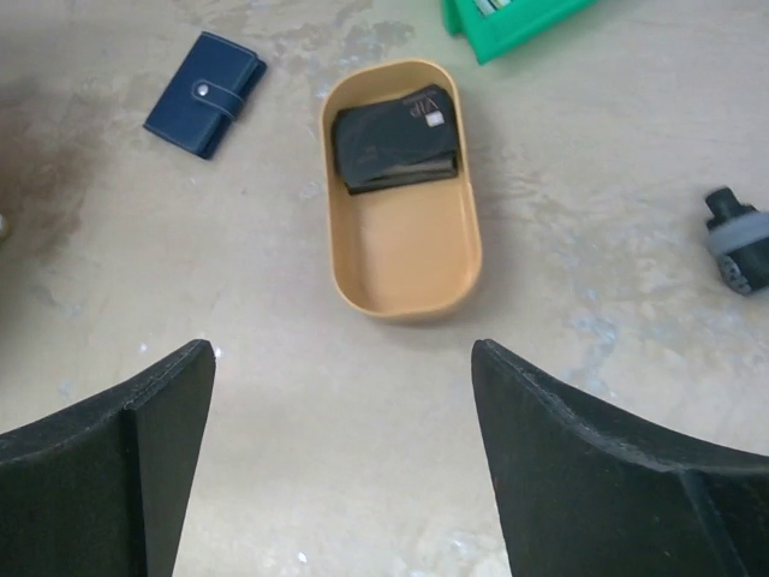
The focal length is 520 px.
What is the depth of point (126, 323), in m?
0.449
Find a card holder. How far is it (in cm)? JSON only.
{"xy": [222, 69], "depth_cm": 45.4}
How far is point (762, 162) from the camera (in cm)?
34.1
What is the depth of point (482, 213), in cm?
38.5
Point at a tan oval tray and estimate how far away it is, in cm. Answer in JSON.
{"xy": [406, 247], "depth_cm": 38.8}
